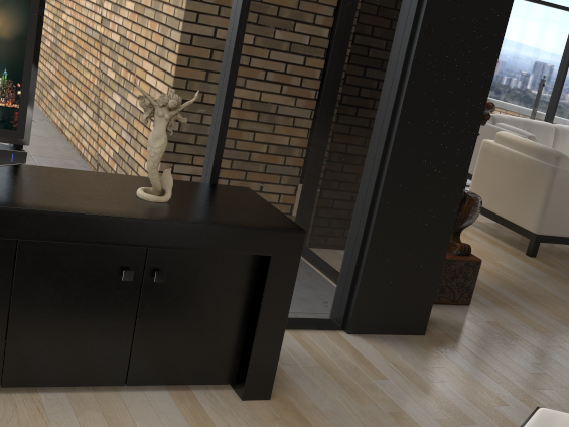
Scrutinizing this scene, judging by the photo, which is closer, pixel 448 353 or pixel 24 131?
pixel 24 131

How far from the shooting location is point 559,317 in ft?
18.4

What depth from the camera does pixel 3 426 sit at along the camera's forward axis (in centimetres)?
305

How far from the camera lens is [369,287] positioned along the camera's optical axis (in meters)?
4.53

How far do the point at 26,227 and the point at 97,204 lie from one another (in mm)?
288

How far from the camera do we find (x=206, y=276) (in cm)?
345

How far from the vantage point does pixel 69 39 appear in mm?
3683

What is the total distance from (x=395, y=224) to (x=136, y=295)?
1597 millimetres

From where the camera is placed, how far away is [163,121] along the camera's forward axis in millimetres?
3385

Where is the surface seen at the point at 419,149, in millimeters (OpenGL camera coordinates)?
(667, 314, -4396)

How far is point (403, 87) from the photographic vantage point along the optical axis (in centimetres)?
428

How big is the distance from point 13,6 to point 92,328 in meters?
1.16

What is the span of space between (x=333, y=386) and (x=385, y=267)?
2.79 feet

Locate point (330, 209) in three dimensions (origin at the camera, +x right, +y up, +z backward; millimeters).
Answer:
(231, 16, -4416)

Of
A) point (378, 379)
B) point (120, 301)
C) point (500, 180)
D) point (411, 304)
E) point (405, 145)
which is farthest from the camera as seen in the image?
point (500, 180)

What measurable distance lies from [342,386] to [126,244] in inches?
50.5

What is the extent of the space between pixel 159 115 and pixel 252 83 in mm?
781

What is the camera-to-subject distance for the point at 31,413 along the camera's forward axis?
10.4ft

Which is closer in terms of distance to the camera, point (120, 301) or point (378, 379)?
point (120, 301)

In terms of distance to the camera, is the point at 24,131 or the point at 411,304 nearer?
the point at 24,131

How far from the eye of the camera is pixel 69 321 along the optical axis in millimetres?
3284

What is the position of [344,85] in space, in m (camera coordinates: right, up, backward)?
(0.29, 0.60, -4.24)

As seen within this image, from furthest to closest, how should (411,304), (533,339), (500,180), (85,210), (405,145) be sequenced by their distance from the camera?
(500,180) → (533,339) → (411,304) → (405,145) → (85,210)
